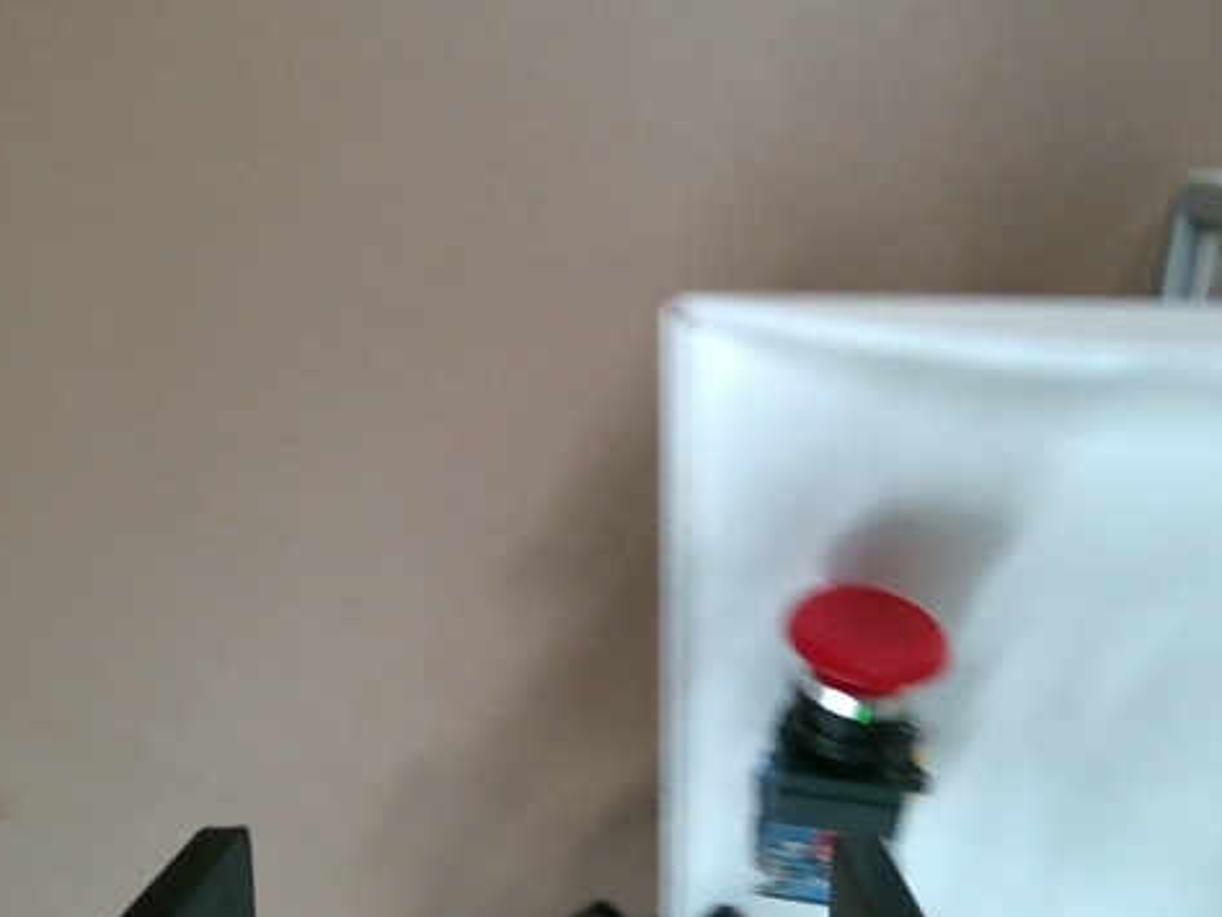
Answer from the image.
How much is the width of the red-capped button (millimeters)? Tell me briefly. Something like 36 millimetres.
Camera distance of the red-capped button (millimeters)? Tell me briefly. Its depth is about 237 millimetres.
